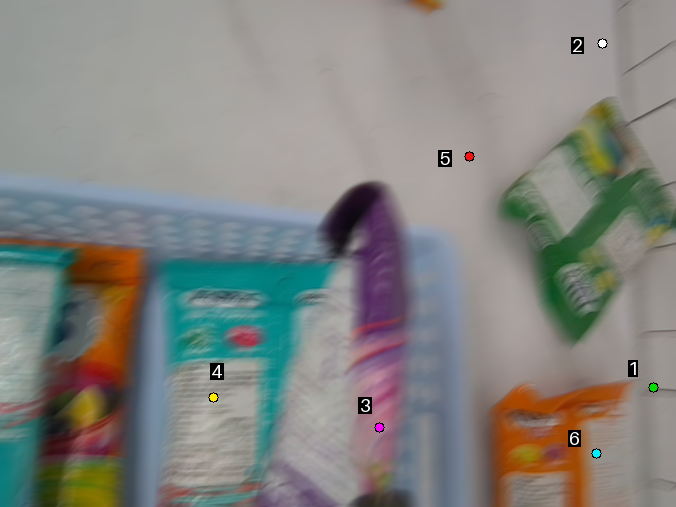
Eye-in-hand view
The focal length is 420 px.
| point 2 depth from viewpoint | 44 cm |
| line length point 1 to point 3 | 42 cm |
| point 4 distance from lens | 22 cm |
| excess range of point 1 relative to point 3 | 29 cm |
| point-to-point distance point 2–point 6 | 39 cm |
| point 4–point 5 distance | 26 cm |
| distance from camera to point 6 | 29 cm |
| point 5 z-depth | 35 cm |
